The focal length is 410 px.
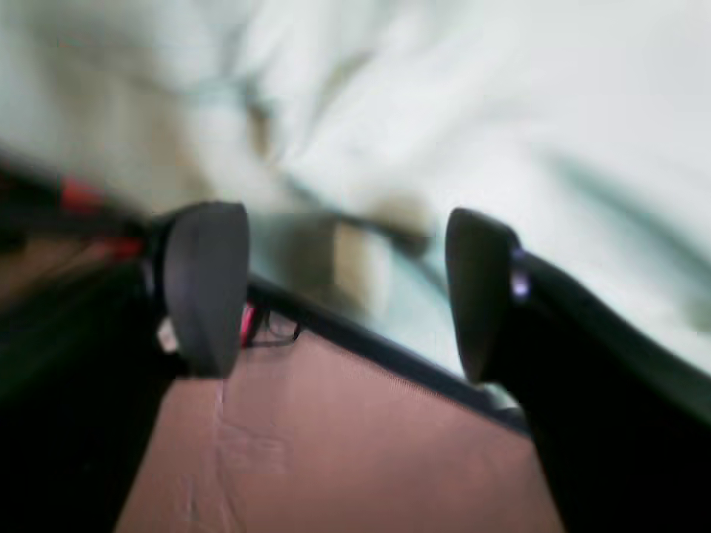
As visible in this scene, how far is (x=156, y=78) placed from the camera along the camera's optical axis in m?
0.15

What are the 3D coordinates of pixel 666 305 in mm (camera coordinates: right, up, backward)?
(132, -17, -177)

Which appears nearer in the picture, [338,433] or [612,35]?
[612,35]

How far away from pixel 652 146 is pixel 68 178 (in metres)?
0.23

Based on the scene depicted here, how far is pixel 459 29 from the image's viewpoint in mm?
142

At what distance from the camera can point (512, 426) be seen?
0.670ft

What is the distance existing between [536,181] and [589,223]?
0.03 m

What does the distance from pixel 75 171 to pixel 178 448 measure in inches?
6.06

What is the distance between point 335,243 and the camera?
175 millimetres

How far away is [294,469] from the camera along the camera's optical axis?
223 millimetres

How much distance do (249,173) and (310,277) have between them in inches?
2.03

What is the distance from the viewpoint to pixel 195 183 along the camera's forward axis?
16.8cm

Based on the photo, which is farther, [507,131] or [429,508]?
[429,508]

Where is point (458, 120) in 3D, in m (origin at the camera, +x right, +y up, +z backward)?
(0.039, 0.055, -0.154)

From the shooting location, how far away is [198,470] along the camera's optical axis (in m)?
0.23

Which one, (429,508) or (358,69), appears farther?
(429,508)

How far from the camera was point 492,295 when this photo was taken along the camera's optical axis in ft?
0.28

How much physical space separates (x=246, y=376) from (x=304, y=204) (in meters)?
0.10

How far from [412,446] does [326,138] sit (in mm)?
160

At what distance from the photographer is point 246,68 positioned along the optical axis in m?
0.15

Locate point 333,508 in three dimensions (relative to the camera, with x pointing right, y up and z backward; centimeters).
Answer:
(-1.3, -13.8, -23.1)
